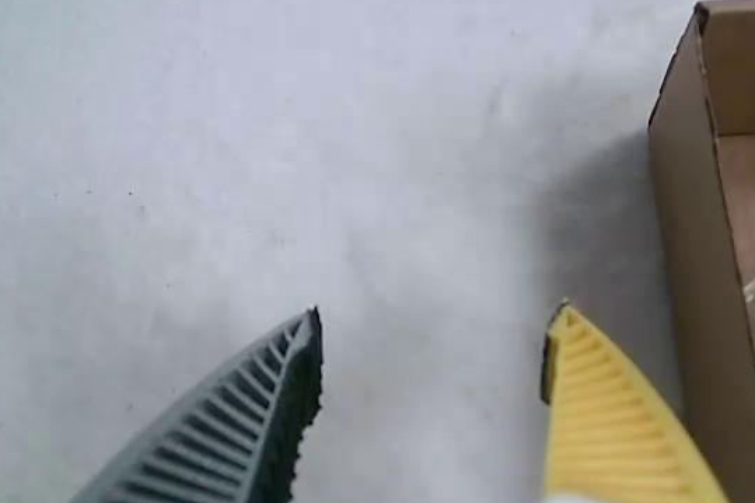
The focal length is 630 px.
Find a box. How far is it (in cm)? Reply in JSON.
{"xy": [730, 129], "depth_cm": 19.2}
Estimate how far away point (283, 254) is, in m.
0.199
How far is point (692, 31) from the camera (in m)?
0.157
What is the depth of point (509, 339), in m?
0.177
